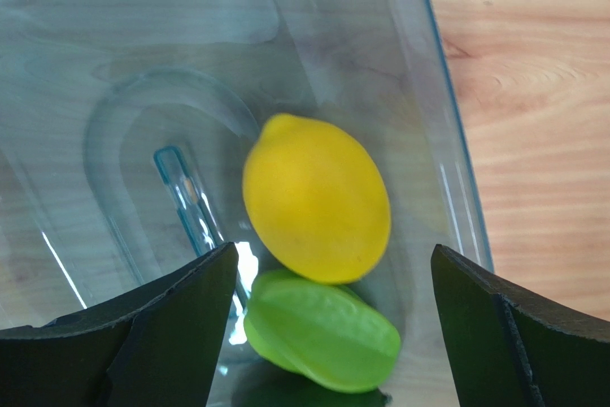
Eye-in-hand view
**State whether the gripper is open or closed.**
The gripper is open.

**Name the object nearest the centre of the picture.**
It is a yellow lemon.

**Tell me the along-axis distance from the gripper's tips to the lemon at [316, 199]. Roughly is fine. Reply in plain English.**
Approximately 26 mm.

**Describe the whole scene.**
A clear plastic container sits on a light wooden surface, seen from above. Inside it are a yellow lemon and a bright green object, with part of a dark object below them. Two black gripper fingers reach in from the lower left and lower right.

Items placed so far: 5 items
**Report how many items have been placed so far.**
So far, 5 items have been placed.

